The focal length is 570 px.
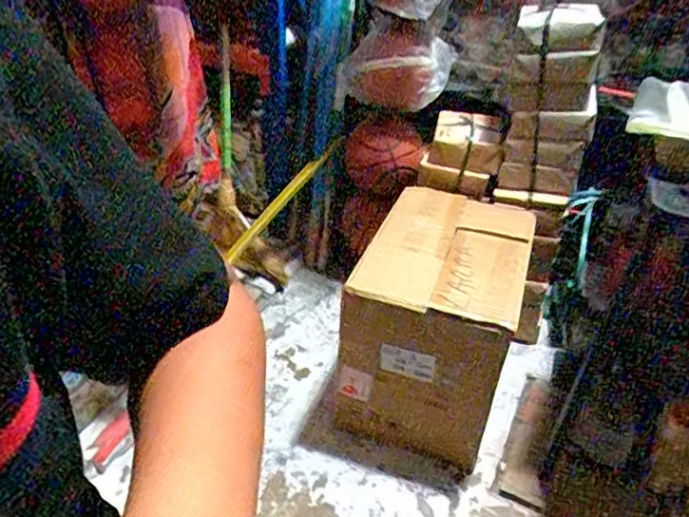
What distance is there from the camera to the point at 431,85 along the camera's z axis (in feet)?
4.988

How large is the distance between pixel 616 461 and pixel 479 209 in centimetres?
64.2

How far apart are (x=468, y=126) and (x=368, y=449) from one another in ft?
2.925

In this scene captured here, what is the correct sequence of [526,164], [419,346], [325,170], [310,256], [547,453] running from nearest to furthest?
[419,346] < [547,453] < [526,164] < [325,170] < [310,256]

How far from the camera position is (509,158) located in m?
1.505

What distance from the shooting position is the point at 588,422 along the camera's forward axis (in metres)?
1.347

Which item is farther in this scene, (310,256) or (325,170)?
(310,256)

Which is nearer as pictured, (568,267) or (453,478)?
(453,478)

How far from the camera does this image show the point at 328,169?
71.64 inches

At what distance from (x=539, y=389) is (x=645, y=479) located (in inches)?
13.14

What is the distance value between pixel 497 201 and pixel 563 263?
0.265 metres

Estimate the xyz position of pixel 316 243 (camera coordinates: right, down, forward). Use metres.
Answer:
(-0.096, -0.052, 2.009)

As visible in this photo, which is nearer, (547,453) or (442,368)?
(442,368)

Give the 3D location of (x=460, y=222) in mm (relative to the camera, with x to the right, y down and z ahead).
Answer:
(279, -86, 1380)

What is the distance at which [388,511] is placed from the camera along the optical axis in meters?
1.213

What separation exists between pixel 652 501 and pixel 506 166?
0.846 m

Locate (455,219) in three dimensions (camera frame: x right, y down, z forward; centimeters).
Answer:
(27.0, -9.6, 139.2)

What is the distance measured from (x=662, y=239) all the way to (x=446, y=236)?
1.568 feet

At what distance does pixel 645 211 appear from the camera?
4.043 ft

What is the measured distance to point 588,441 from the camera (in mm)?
1312

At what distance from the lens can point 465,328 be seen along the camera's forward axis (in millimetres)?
1111

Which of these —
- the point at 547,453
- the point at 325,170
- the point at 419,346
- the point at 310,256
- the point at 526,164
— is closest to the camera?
the point at 419,346

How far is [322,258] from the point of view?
2.022 metres
